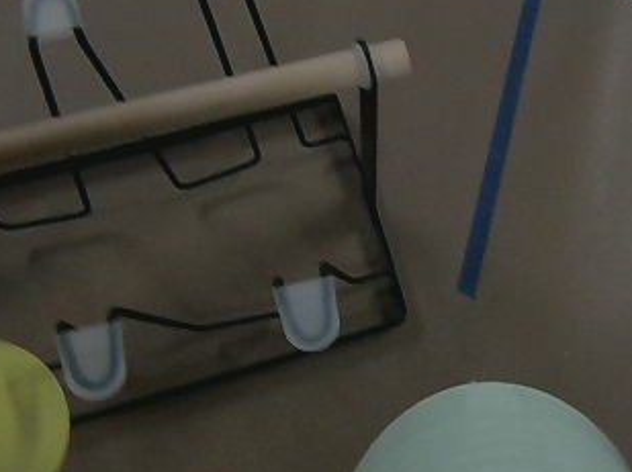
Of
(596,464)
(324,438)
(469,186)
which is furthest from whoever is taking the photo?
(469,186)

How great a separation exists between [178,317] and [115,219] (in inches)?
2.47

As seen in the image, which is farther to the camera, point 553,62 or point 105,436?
point 553,62

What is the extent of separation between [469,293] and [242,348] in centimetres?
12.0

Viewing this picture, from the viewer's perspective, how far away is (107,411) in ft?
1.59

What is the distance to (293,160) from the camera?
1.710 feet

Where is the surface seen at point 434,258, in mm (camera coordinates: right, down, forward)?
(63, 12, 504)

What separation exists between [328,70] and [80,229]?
222 millimetres

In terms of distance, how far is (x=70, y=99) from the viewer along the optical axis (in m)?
0.54

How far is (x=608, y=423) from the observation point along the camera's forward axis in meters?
0.48

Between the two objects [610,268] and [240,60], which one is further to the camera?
[240,60]

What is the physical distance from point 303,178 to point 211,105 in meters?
0.18

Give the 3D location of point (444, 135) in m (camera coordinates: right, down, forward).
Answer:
(0.071, -0.056, 0.523)

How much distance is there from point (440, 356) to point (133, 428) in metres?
0.15

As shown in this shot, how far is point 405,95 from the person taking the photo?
0.53m

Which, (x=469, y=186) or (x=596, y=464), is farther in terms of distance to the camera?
(x=469, y=186)

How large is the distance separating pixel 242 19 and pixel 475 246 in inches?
7.32

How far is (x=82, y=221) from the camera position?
0.52 meters

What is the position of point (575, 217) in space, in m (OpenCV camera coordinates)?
(0.141, -0.010, 0.507)

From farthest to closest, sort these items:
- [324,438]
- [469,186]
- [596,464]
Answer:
[469,186] > [324,438] > [596,464]

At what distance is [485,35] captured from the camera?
0.54 meters

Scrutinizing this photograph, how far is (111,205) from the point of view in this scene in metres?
0.52

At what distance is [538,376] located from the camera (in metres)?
0.48
